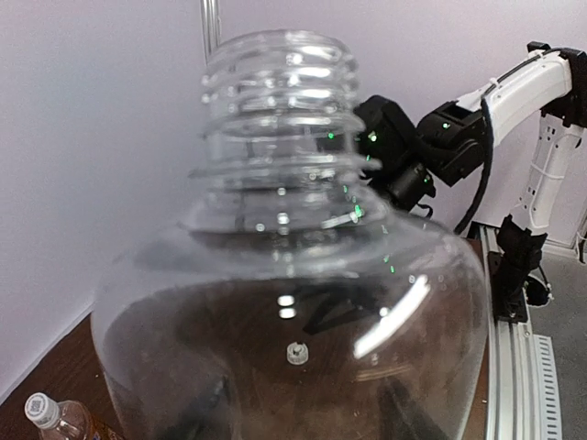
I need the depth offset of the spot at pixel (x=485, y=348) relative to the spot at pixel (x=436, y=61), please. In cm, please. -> Approx. -13.1 cm
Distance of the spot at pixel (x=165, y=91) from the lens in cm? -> Approx. 62.5 cm
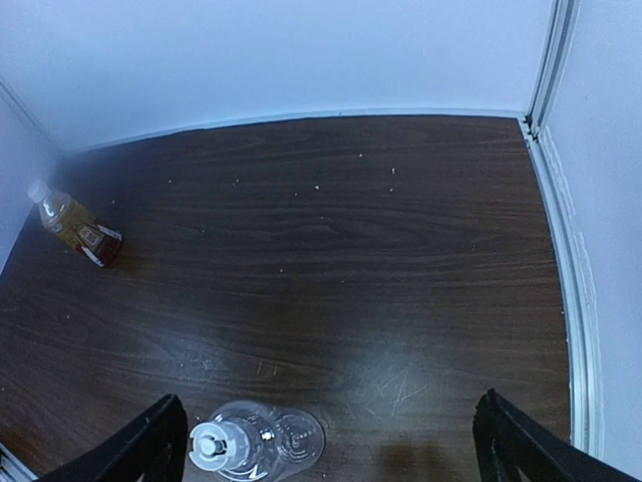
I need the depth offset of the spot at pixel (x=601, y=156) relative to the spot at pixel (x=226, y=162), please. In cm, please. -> Approx. -23.9 cm
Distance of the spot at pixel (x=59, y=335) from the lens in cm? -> Approx. 43.9 cm
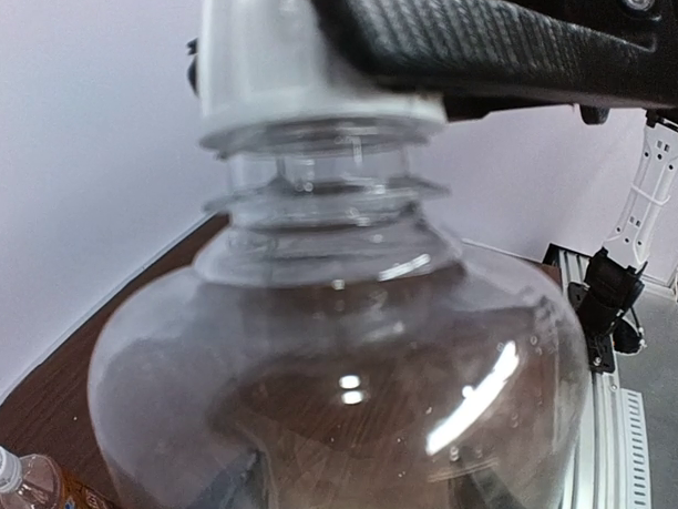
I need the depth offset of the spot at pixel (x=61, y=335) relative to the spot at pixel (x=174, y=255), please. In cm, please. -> Approx. -17.6 cm
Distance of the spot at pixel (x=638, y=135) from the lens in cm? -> Approx. 49.4 cm
